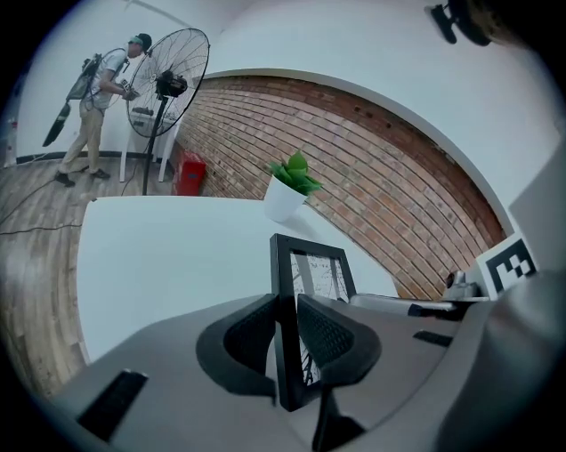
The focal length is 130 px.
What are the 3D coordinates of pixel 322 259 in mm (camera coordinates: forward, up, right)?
(146, -38, 45)

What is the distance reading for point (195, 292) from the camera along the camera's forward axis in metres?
0.12

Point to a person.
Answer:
(101,96)

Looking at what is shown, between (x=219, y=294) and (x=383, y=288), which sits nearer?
(x=219, y=294)

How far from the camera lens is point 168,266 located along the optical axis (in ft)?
0.40

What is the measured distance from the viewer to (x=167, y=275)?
0.374ft

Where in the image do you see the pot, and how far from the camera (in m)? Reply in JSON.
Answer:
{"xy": [287, 195], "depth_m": 0.302}

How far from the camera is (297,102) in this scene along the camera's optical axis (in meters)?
0.69

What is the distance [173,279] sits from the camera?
11.4cm

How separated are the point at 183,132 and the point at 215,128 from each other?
35.22 inches

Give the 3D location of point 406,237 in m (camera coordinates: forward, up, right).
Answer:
(0.526, -0.054, 0.612)

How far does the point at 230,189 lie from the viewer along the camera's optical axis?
103.6cm

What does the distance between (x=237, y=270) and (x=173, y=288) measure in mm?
81

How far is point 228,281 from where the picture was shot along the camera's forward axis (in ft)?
0.50

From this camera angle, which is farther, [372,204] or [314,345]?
[372,204]

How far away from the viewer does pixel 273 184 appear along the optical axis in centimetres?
30.9

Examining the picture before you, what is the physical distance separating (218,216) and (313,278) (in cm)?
20.5

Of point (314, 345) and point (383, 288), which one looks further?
point (383, 288)

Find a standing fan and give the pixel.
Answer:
[168, 82]

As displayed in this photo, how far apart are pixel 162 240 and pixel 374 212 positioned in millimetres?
765
